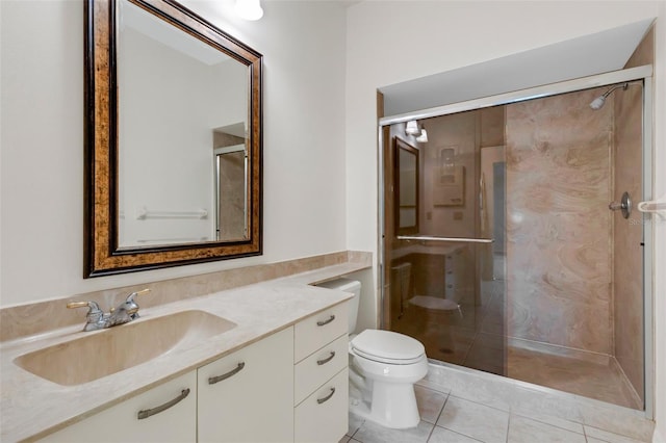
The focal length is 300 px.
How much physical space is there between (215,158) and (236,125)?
235 mm

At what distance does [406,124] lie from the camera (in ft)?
7.79

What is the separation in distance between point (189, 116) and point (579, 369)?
315 cm

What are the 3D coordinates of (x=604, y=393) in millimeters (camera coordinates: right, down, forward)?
(1675, 1064, 1852)

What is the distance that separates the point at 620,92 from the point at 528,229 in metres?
1.25

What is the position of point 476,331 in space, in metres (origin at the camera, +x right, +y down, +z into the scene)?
(1.11, 0.85, 2.33)

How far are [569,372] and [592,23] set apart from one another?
91.6 inches

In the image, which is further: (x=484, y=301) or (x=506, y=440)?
(x=484, y=301)

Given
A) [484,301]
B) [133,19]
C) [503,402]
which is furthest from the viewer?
[484,301]

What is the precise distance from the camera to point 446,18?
2092 mm

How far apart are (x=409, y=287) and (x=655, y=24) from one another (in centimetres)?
211

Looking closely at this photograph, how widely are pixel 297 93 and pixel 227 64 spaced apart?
0.55 meters

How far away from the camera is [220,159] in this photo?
156 centimetres

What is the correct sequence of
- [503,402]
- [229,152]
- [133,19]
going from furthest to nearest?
[503,402], [229,152], [133,19]

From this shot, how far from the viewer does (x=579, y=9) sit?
1.71 metres

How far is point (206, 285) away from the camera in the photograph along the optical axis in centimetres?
148

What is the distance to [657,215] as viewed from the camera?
1522 mm

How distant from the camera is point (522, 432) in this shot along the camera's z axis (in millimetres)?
1670

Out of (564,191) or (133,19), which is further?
(564,191)

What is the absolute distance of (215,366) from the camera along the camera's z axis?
0.87 m

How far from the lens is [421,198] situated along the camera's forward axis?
241 cm

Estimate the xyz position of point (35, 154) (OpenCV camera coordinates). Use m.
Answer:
(-0.98, -0.22, 0.99)

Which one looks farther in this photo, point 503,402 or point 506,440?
point 503,402
